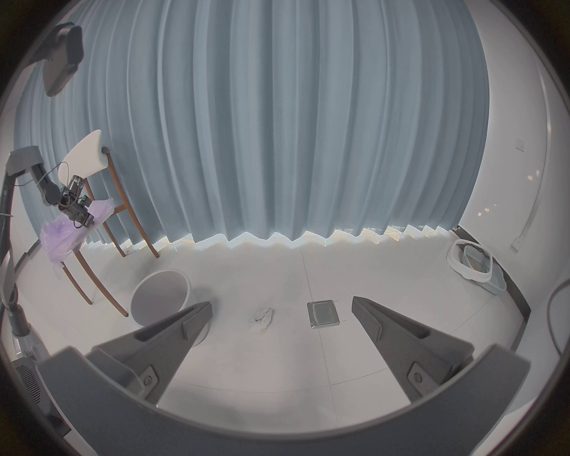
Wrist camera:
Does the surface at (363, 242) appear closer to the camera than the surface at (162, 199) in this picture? No
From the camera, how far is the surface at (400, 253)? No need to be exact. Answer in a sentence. The surface at (400, 253) sits about 84 cm away.
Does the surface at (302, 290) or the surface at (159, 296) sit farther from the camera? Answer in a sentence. The surface at (302, 290) sits farther back.
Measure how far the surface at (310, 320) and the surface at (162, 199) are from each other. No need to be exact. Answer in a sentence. That's roughly 96 cm.
